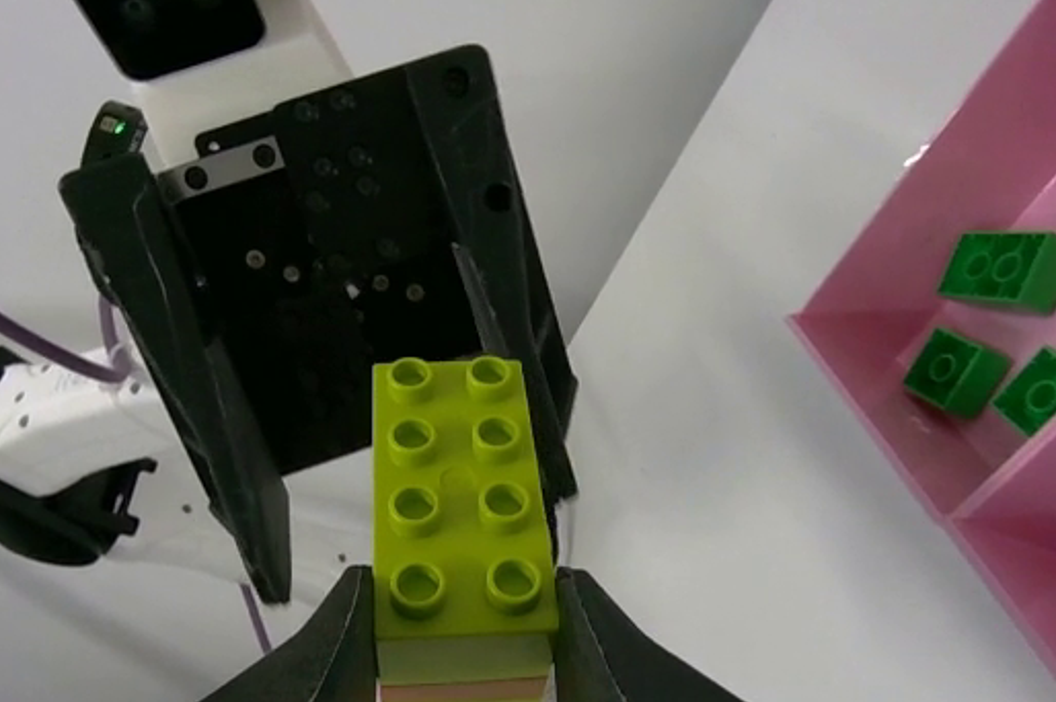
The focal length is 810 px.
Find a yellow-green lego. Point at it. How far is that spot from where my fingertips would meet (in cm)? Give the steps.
Where the fingertips would meet: at (472, 583), depth: about 14.9 cm
Yellow-green lego: at (461, 536), depth: about 14.2 cm
Ahead = object depth - fingertip depth = 14.2 - 14.9 = -0.7 cm
Right of the fingertips: about -0.2 cm
Down from the fingertips: about -0.9 cm
Straight-line distance = sqrt(ahead^2 + right^2 + down^2) = sqrt((-0.7)^2 + (-0.2)^2 + (-0.9)^2) = 1.2 cm
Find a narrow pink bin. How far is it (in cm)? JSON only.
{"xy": [1032, 157], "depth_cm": 36.1}
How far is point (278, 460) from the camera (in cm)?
24.9
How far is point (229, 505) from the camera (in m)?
0.183
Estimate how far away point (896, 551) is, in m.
0.399
